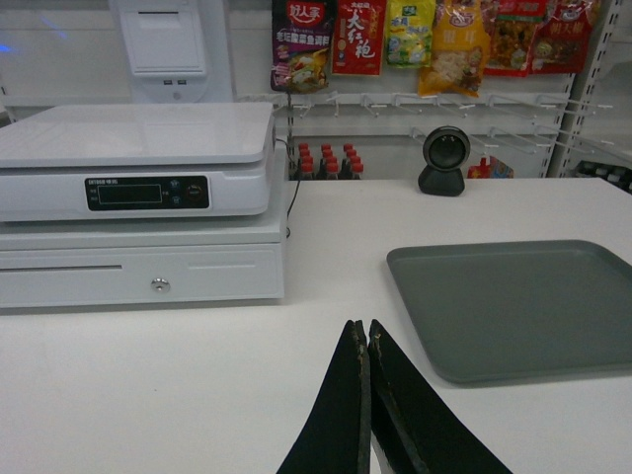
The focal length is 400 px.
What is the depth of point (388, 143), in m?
1.28
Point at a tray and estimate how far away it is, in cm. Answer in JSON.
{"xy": [464, 311], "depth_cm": 49.0}
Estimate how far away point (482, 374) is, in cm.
39.8
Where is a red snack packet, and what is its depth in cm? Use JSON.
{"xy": [358, 34], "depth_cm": 109.1}
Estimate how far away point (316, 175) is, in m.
1.06
